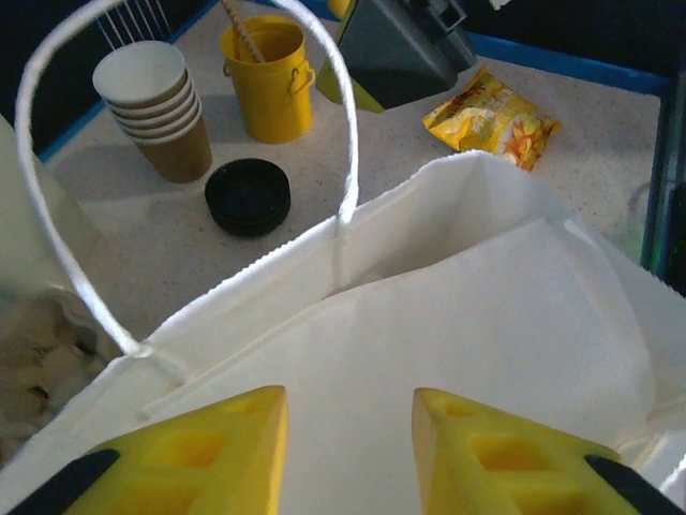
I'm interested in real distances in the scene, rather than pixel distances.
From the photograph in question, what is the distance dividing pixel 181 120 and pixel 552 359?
398mm

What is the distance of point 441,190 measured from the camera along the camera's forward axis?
171mm

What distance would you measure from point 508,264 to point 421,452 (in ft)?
0.32

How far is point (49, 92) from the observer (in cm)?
54.5

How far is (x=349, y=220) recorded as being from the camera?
145 mm

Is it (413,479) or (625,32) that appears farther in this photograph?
(625,32)

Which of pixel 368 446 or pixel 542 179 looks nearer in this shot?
pixel 368 446

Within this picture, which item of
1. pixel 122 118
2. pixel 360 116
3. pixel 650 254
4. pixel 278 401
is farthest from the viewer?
pixel 360 116

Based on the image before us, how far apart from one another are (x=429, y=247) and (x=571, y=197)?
0.35m

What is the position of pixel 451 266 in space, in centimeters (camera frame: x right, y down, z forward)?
(4.4, 0.4, 17.0)

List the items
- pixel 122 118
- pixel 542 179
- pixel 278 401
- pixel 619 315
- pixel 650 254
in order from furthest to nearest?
pixel 542 179 → pixel 650 254 → pixel 122 118 → pixel 619 315 → pixel 278 401

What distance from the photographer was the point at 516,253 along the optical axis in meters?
0.16

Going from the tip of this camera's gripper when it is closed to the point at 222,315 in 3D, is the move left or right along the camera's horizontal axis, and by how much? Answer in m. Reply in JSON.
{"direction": "left", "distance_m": 0.042}

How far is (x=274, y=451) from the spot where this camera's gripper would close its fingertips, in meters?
0.02

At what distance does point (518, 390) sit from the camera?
14.8cm

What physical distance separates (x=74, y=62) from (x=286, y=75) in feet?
1.06

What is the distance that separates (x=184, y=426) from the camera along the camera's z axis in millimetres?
72

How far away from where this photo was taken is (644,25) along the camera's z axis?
21.52 inches

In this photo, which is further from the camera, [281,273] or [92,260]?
[92,260]

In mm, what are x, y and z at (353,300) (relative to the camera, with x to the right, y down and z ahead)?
(4, 19, 177)

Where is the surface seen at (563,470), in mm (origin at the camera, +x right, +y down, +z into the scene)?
(31, 30, 59)

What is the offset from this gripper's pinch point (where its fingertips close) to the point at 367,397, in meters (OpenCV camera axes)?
(0.008, 0.021, 0.070)

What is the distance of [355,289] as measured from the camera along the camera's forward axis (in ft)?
0.59

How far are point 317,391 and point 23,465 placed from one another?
94mm

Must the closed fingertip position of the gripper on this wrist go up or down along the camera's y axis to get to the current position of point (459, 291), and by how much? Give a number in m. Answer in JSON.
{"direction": "up", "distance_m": 0.021}

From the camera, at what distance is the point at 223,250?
45.9 centimetres
